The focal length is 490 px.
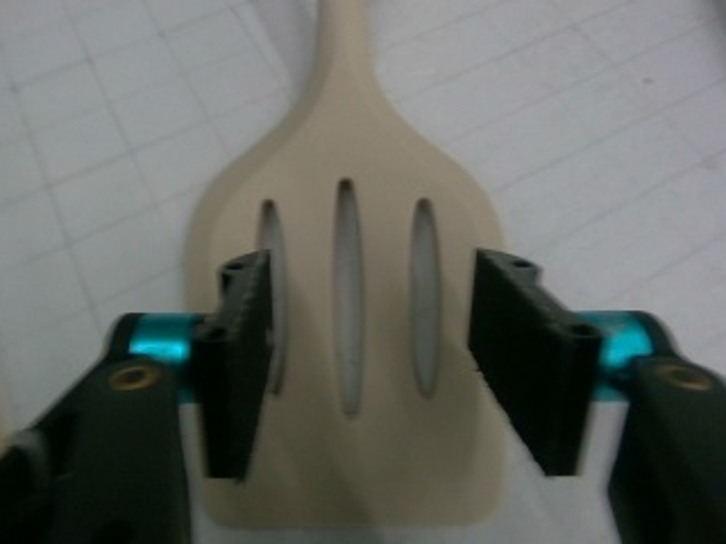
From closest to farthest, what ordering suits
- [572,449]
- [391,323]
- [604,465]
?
[572,449] → [604,465] → [391,323]

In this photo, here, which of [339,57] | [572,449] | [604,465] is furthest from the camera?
[339,57]

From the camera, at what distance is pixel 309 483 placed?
10.6 cm

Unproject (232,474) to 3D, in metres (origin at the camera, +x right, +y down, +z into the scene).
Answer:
(-0.019, 0.030, 0.070)

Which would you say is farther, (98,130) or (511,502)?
(98,130)

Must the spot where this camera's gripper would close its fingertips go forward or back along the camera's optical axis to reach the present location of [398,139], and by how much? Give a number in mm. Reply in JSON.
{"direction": "forward", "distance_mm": 27}

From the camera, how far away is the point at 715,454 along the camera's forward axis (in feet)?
0.178

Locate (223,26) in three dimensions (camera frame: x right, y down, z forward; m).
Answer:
(-0.045, -0.079, 0.154)

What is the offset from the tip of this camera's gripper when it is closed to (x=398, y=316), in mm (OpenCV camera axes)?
(9, 4, 6)

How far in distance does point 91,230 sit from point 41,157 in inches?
1.16

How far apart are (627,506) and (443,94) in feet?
0.388

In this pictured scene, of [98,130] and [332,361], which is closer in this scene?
[332,361]

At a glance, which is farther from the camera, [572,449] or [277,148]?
[277,148]

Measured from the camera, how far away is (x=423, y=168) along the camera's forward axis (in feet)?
0.449

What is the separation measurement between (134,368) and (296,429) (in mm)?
45

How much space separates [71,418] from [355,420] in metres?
0.064

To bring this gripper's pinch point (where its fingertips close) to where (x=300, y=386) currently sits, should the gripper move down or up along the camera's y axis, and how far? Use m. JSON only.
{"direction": "down", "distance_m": 0.017}

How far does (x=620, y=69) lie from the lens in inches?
6.22

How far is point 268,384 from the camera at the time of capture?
98mm

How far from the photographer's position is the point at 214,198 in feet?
0.425

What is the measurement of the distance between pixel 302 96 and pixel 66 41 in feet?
0.257

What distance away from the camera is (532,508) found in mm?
107

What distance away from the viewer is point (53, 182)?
12.8 cm

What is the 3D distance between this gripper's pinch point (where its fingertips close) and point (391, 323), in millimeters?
12

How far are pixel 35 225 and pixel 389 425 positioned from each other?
10.4 cm

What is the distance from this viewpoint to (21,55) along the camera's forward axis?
144 millimetres

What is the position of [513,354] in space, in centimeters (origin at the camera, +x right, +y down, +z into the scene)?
(2.4, 1.3, 8.2)
